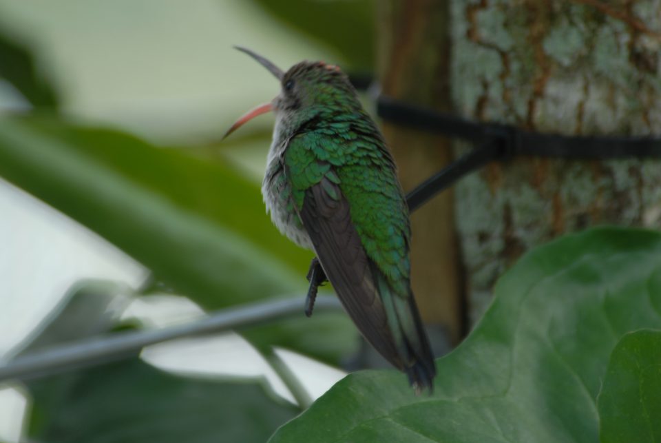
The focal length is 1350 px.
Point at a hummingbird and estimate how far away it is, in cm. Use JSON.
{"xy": [343, 209], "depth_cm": 32.4}
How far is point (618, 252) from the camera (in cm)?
34.6
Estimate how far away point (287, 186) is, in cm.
33.2
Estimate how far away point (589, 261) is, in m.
0.346
